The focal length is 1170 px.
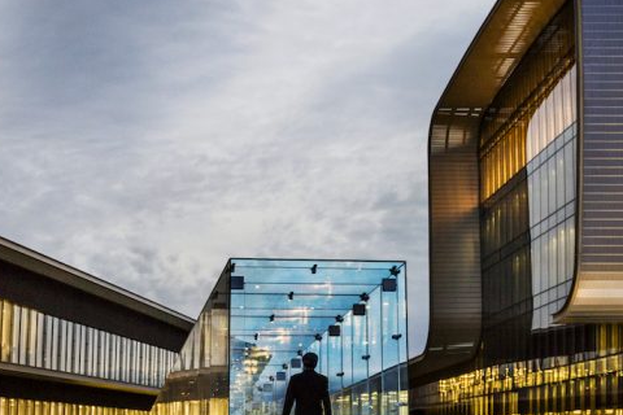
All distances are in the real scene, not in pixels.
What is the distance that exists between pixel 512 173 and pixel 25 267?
2802 centimetres

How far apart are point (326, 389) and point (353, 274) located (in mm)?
3847

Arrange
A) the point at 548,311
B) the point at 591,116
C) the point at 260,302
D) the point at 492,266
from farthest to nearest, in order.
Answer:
the point at 492,266 > the point at 548,311 > the point at 591,116 > the point at 260,302

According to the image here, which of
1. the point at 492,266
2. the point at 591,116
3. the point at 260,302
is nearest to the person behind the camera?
the point at 260,302

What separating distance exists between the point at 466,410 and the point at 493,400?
7.01m

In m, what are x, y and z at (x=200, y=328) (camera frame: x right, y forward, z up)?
(-2.87, 30.19, -3.15)

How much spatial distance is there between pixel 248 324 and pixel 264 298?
766mm

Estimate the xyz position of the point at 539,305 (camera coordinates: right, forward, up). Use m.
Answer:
(11.62, 61.68, -5.05)

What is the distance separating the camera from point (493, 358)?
71.1 m

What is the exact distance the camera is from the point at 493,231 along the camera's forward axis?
72.8 metres

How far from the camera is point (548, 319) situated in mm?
60306

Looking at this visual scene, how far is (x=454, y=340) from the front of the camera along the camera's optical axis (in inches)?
3091

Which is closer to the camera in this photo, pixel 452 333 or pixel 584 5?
pixel 584 5

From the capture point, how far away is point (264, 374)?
86.6 ft

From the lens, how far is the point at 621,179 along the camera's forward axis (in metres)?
50.3

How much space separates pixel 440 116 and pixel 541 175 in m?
15.5

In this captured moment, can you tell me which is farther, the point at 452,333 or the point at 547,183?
the point at 452,333

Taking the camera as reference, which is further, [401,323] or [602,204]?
[602,204]

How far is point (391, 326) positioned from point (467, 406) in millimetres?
54186

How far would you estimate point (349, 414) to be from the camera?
2503cm

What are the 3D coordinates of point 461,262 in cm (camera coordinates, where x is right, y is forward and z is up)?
(965, 7743, -360)

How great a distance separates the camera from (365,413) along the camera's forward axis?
24.3 m

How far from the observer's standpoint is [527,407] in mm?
64490
